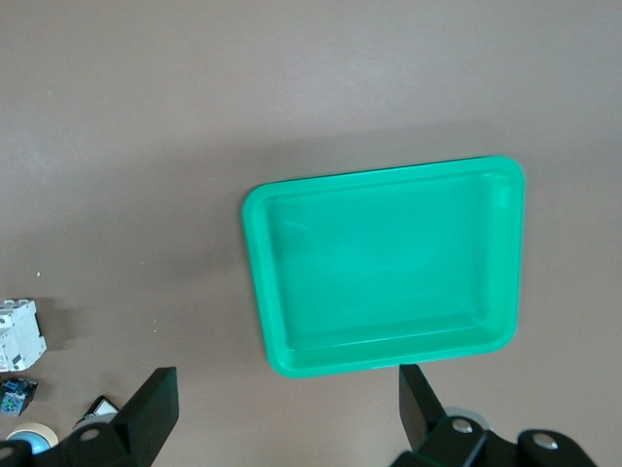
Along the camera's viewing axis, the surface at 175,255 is 18.5 inches out.
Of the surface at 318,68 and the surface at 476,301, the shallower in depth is the surface at 318,68.
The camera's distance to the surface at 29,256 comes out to 18.2 inches.
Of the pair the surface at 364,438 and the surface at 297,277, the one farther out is the surface at 364,438.
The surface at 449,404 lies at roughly 22.0 inches from the camera.
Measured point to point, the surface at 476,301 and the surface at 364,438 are 10.6 inches apart.
